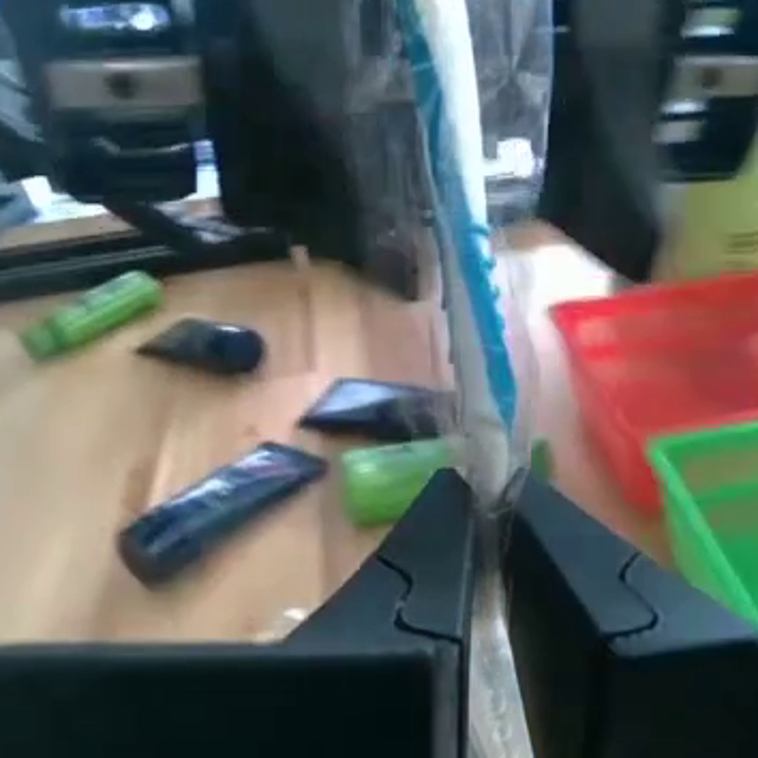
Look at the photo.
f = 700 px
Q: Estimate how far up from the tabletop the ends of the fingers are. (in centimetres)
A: ~16cm.
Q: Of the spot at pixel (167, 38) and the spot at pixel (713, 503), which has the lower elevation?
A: The spot at pixel (713, 503).
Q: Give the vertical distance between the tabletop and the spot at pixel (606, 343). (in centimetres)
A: ~3cm.
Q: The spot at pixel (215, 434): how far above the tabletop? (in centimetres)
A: ~0cm.
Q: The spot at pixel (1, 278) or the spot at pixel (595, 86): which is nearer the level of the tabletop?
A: The spot at pixel (1, 278).
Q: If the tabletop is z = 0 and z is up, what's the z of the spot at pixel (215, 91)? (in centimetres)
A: ~21cm.
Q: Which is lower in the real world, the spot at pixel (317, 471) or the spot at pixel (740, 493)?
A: The spot at pixel (317, 471).
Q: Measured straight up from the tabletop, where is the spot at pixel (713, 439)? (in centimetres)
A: ~5cm.
